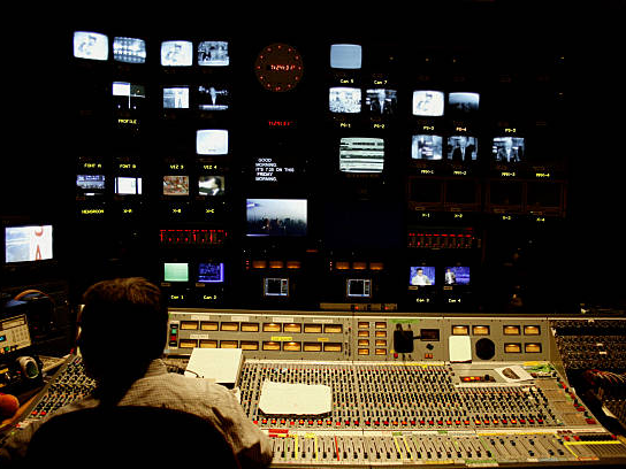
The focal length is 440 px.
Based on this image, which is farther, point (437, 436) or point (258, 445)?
point (437, 436)

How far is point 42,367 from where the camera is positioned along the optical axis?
1.93 metres

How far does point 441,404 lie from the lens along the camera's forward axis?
1.58 m

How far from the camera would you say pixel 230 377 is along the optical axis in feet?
5.36

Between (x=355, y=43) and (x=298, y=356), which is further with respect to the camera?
(x=355, y=43)

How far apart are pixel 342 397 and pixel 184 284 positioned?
249 centimetres

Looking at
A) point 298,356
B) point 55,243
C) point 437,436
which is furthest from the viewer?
point 55,243

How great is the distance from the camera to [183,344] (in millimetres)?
1816

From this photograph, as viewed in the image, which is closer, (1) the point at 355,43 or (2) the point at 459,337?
(2) the point at 459,337

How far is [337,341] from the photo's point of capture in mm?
1830

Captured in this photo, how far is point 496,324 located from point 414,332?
14.2 inches

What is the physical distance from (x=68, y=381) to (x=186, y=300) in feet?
6.95

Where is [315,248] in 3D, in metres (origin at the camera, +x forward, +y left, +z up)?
(3.77, -0.03, -0.12)

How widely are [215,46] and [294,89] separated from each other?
742 millimetres

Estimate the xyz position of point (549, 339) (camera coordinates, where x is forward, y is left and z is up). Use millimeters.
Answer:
(1843, -1009, -449)

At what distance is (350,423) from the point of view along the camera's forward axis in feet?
4.89

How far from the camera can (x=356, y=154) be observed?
373 cm

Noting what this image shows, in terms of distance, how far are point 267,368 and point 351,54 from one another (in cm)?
292

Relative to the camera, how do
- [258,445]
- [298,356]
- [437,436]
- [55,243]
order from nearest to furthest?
[258,445] → [437,436] → [298,356] → [55,243]

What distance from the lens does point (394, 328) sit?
1.84 metres

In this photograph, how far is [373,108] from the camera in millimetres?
3737

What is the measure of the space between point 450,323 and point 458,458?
2.01 feet

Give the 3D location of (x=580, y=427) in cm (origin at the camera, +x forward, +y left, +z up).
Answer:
(151, -93, -67)
